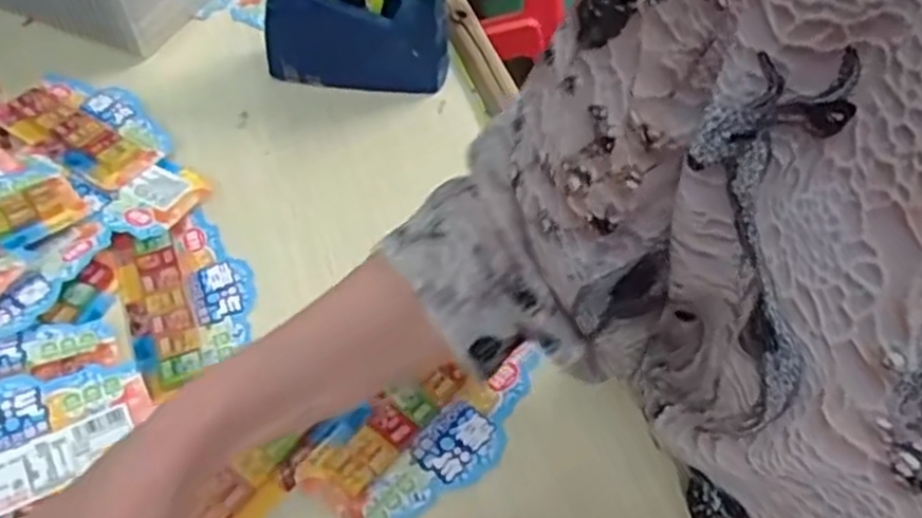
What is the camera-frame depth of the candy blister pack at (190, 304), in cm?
51.8
